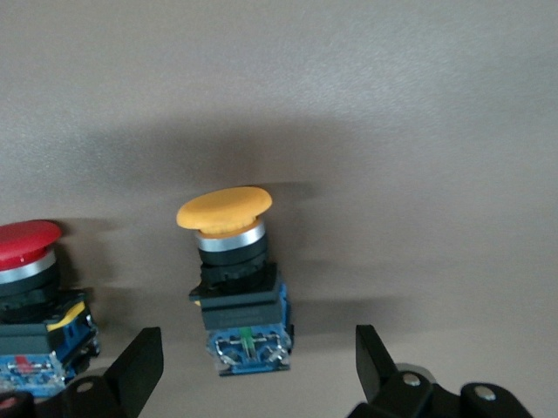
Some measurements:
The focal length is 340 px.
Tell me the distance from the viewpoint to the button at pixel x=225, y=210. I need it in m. About 0.137 m
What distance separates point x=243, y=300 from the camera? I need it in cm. About 14.1 cm
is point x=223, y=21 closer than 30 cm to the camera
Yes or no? Yes
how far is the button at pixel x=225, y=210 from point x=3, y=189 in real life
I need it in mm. About 116 mm
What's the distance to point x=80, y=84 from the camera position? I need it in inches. About 5.8 in
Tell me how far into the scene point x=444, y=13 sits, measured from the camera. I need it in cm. About 13.6 cm
